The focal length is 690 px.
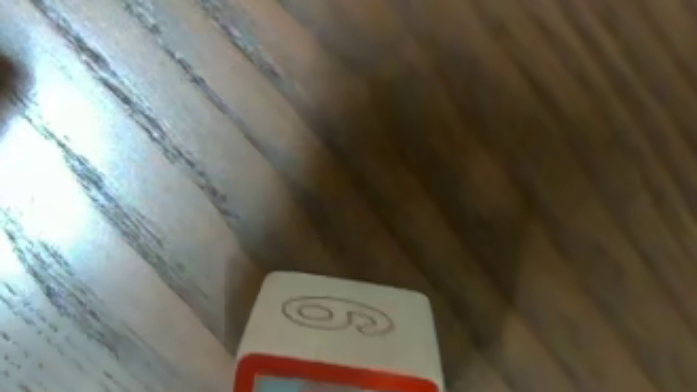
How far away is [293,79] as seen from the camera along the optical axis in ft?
0.380

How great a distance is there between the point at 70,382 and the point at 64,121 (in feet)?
0.169

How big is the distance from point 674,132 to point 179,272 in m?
0.090

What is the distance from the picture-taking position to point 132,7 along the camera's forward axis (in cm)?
11.3

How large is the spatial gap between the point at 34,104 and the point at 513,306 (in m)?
0.091

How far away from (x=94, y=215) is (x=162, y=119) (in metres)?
0.022

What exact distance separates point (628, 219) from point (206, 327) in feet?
0.260

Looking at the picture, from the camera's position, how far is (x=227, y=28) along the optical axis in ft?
0.374

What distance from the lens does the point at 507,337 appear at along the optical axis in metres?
0.128

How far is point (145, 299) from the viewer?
12.8 cm

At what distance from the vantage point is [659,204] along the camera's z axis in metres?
0.119

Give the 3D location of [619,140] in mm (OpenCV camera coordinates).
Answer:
(46, -9, 117)

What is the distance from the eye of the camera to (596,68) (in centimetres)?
11.4

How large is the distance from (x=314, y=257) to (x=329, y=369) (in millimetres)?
31

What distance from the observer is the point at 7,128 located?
0.119m

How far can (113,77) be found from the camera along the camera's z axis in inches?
4.59

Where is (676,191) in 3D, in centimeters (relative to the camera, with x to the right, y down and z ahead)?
(5.7, -0.1, 11.9)

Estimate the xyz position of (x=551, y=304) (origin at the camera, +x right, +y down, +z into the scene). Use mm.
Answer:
(38, 20, 125)
